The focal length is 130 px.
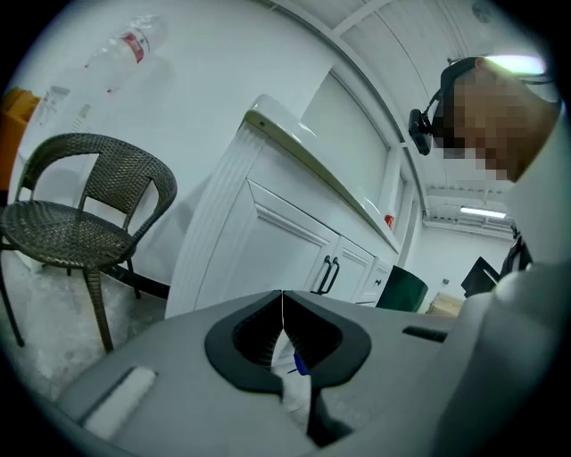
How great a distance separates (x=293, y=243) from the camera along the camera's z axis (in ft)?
0.98

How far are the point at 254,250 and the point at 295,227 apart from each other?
0.10 meters

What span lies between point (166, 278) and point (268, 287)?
2.215ft

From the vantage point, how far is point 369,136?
149.4 cm

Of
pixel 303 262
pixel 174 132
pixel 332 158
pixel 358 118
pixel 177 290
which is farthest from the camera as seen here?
pixel 358 118

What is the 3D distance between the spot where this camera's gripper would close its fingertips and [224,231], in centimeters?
16.0

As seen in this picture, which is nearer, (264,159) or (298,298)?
(298,298)

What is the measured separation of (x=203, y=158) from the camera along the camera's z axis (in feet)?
1.88

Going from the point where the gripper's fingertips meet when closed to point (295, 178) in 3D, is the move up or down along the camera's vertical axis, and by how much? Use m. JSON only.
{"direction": "up", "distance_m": 0.152}

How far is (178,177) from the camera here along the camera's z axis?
53.3 cm

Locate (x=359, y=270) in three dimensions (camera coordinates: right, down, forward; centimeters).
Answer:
(30.0, 18.1, 47.8)

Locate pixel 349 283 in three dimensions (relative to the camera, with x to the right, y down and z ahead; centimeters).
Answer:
(24.3, 21.8, 45.4)

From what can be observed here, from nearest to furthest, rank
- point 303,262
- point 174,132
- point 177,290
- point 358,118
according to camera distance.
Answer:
point 177,290 < point 303,262 < point 174,132 < point 358,118

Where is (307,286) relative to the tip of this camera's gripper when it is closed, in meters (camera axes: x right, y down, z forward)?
(0.054, 0.111, 0.233)

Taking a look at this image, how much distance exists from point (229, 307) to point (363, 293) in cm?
65.0

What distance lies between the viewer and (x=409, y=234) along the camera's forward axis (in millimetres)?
2501

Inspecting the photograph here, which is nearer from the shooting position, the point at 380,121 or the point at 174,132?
the point at 174,132

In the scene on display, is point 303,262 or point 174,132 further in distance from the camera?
point 174,132

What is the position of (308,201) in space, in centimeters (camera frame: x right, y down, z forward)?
(5.4, -5.4, 29.5)

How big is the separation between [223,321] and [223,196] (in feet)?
0.63

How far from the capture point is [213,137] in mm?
574

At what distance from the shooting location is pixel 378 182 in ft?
5.53

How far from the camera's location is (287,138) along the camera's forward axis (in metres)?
0.22

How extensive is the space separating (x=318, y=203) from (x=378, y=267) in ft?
1.63

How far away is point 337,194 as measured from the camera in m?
0.34

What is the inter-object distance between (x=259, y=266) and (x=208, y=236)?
0.377 ft

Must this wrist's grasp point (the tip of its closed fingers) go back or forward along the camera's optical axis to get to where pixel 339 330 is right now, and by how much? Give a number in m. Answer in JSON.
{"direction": "back", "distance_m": 0.057}
